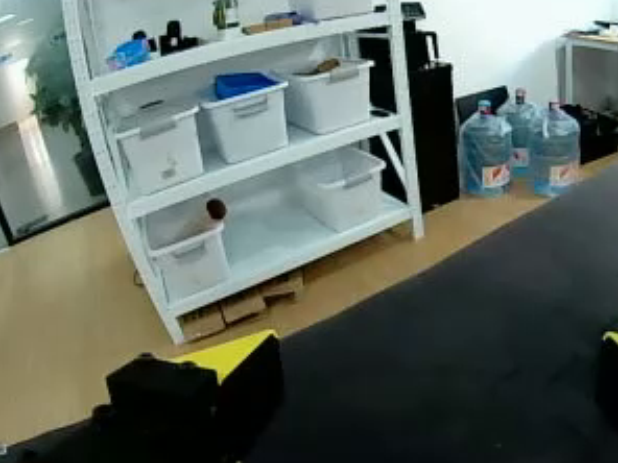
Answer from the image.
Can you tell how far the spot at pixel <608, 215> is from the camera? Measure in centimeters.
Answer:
50.6 cm or so.
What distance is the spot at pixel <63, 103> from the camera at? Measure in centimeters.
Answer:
It's about 254.0 cm away.
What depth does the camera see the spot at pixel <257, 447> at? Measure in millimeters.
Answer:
Depth: 343 mm.
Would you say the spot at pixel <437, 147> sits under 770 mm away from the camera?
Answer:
no
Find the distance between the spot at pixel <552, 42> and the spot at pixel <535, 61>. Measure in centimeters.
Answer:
Just about 19.5 cm.
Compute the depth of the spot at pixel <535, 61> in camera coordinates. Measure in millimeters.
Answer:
Roughly 2218 mm from the viewpoint.
